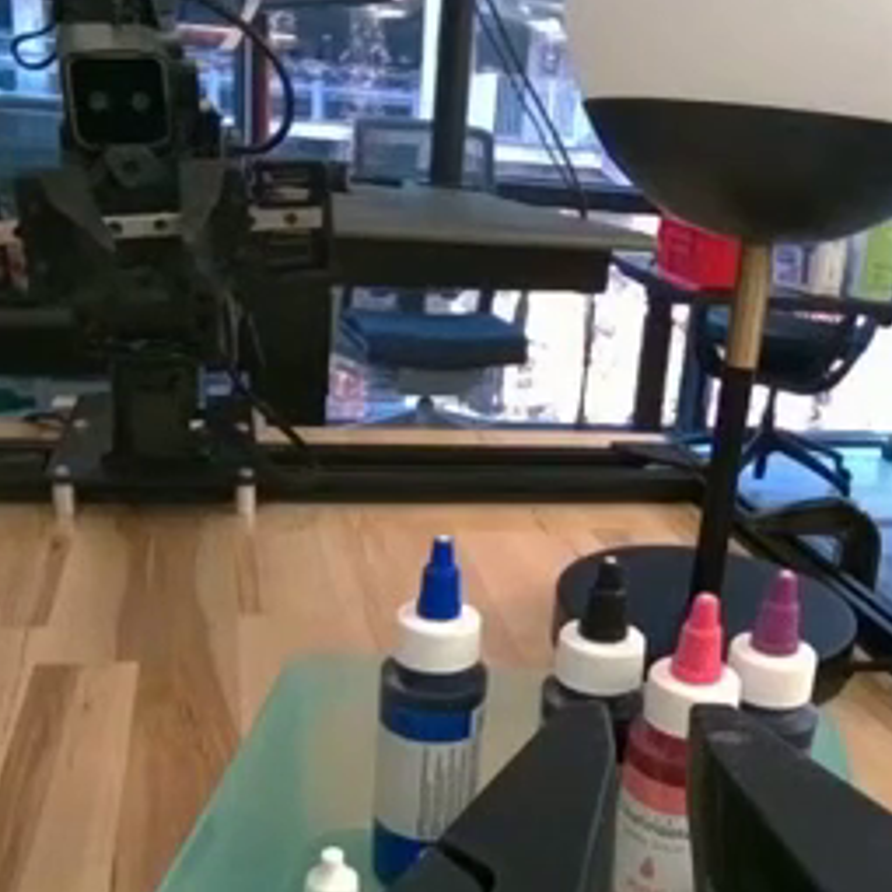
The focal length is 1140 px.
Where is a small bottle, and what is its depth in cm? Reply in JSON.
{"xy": [596, 648], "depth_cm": 34.8}
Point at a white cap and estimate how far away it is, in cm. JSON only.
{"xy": [334, 883], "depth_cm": 31.6}
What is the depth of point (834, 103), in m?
0.425
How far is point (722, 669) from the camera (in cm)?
32.9
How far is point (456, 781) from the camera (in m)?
0.367
